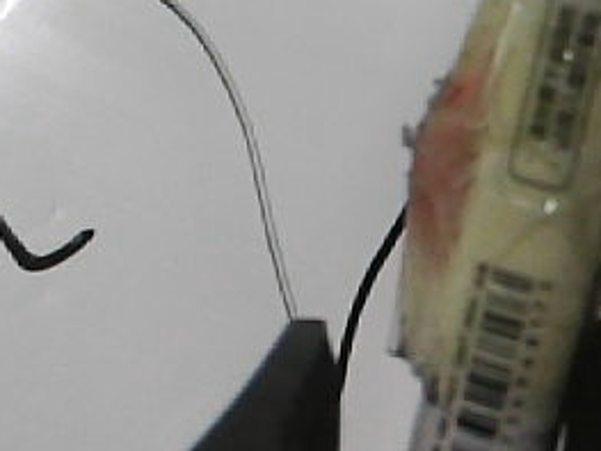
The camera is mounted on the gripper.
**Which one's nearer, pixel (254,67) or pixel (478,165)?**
pixel (478,165)

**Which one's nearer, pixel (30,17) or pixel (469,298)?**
pixel (469,298)

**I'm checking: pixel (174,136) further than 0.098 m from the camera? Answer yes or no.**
yes

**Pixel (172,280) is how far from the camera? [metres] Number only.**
0.223

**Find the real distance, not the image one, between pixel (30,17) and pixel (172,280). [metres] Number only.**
0.062

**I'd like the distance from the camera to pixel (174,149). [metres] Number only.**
0.230

